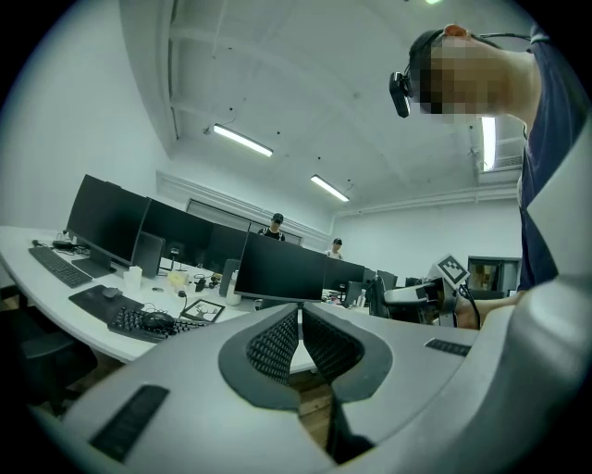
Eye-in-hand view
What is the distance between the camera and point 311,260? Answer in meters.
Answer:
0.866 m
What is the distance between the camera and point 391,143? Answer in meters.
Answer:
2.030 m
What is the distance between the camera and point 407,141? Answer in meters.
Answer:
1.844 m
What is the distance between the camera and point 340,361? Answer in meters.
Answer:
0.062 m
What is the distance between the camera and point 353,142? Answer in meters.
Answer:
2.339 m
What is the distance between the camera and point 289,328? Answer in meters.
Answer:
0.089 m
